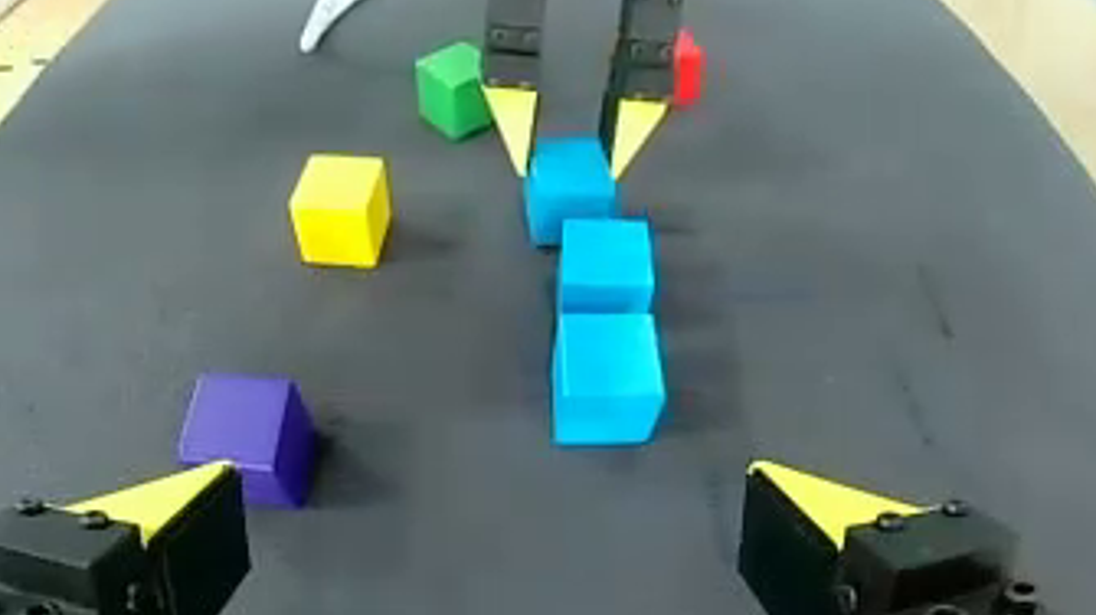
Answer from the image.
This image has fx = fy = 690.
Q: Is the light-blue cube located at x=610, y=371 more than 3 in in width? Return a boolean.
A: False
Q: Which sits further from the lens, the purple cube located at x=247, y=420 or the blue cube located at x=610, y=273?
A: The blue cube
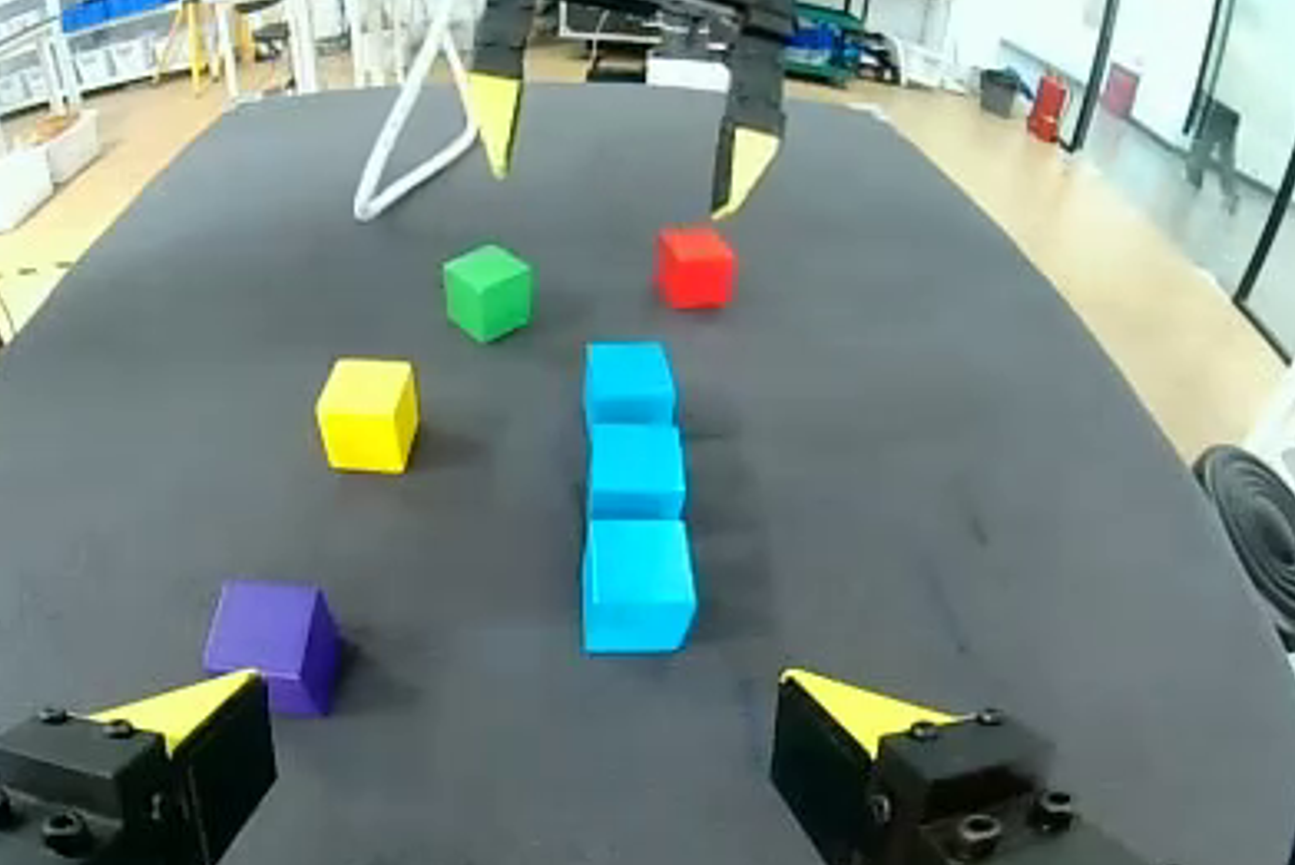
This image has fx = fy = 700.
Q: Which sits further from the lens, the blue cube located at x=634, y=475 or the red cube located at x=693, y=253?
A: The red cube
